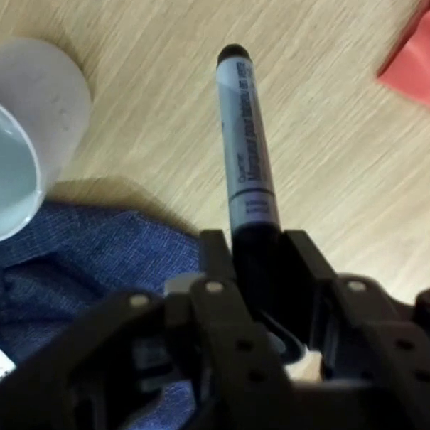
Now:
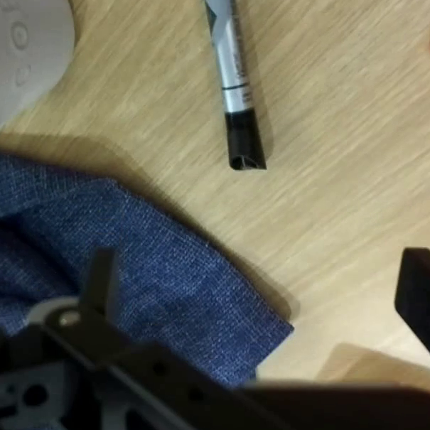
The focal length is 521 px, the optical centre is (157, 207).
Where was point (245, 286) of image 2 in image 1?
hidden
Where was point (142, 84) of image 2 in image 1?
[149, 131]
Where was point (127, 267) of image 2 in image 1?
[152, 280]
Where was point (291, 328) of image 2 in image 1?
hidden
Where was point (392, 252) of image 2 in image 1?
[368, 236]
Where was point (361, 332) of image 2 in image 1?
hidden
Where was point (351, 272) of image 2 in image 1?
[336, 257]
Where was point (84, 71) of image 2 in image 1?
[98, 126]
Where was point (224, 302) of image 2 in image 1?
hidden
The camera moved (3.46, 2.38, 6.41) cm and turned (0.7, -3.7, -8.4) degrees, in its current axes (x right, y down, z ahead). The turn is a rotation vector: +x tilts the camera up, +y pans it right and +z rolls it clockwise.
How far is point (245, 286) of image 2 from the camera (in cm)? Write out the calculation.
Match in image 1: hidden, so can't triangulate
Estimated depth: about 33.6 cm
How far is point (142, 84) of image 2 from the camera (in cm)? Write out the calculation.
Match in image 1: (149, 131)
Lens distortion: small
With the camera's turn undone = (149, 131) rotated by (-0.7, 3.7, 8.4) degrees = (193, 139)
Disparity in y = 139 - 84 = 55 px
Pixels from centre = 139 - 207 = -68 px
Depth = (focal length * move down - pixels from centre * move ahead) / disparity = (521 * 2.38 - (-68) * 6.41) / 55 = (1239.98 - (-435.88)) / 55 = 1675.86 / 55 = 30.5 cm
